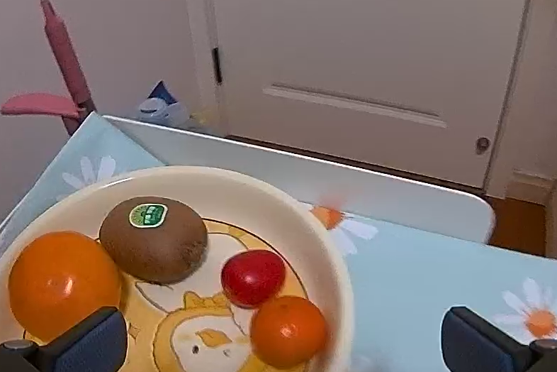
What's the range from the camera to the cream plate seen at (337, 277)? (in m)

around 0.260 meters

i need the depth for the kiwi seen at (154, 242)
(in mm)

around 275 millimeters

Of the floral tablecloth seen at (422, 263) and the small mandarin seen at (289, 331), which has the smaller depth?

the small mandarin

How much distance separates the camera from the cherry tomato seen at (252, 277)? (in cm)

around 26.9 centimeters

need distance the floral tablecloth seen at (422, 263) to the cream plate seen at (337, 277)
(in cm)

around 7.0 centimeters

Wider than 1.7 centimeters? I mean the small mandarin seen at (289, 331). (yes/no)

yes

